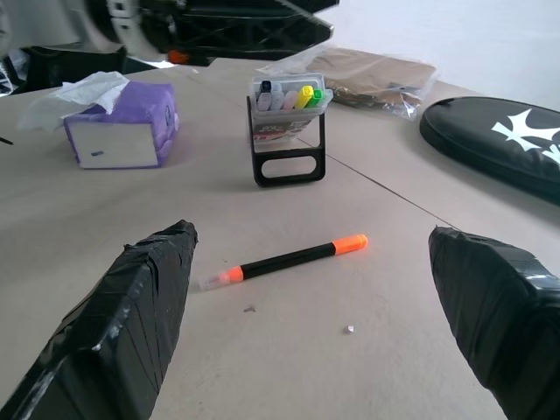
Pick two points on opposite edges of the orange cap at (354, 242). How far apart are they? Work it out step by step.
Actual size ~ 2.9 cm
Endpoints: (335, 247), (368, 239)
Size in the image = sqrt((368 - 335)**2 + (247 - 239)**2) = 34 px
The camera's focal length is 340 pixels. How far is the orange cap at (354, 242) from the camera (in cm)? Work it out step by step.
Distance from the camera = focal length * actual size / size in the image = 340 * 2.9 / 34 = 29.0 cm
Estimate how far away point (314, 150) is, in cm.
33.6
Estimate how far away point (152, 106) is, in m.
0.359
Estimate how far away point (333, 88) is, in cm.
50.7
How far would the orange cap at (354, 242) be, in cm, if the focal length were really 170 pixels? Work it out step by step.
Distance from the camera = focal length * actual size / size in the image = 170 * 2.9 / 34 = 14.5 cm
